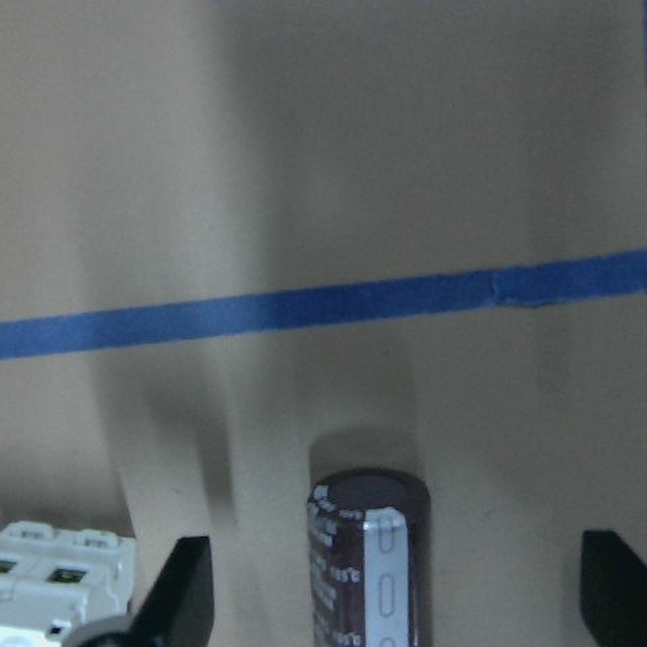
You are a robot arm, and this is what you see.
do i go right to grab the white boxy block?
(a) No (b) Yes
a
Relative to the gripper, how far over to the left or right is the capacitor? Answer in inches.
Left by 0.3 inches.
